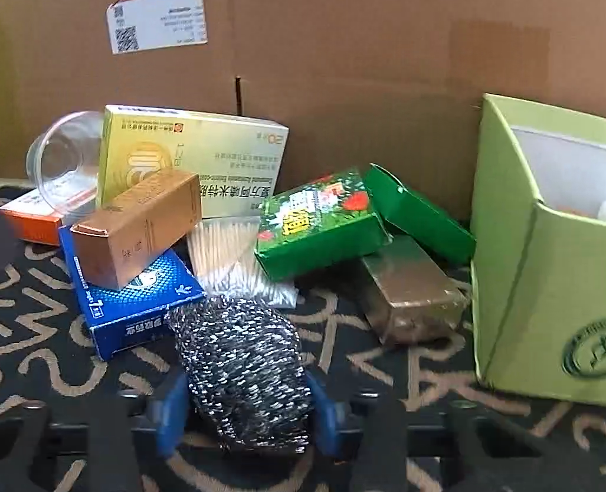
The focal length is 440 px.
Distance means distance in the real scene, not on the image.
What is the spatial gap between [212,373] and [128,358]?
0.077 m

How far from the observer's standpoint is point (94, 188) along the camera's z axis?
0.299 meters

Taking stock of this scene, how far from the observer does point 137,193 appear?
21.6cm

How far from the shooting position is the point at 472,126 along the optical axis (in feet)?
0.898

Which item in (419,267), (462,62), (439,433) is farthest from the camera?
(462,62)

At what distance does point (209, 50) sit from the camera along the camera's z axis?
0.923ft

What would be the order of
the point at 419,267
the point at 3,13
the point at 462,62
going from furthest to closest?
the point at 3,13 → the point at 462,62 → the point at 419,267

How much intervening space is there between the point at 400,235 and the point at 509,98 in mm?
120

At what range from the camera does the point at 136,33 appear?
0.281 meters

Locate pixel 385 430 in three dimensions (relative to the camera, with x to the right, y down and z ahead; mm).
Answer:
(17, 35, 79)

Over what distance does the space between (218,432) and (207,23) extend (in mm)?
260

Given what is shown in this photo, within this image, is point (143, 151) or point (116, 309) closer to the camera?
point (116, 309)

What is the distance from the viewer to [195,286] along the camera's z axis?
20.2 centimetres

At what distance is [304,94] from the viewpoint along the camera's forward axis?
287 mm

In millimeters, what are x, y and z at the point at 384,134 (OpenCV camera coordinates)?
(56, -76, 291)

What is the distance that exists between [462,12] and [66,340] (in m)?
0.293

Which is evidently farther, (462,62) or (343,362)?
(462,62)

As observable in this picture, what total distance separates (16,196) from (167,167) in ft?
0.631

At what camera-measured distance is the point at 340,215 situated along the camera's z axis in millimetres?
217

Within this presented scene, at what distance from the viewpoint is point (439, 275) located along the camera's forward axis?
0.207 metres

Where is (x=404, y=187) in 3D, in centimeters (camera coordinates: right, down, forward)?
(5.5, -3.2, 23.5)

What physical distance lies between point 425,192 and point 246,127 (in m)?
0.132

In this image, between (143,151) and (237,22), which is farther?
(237,22)
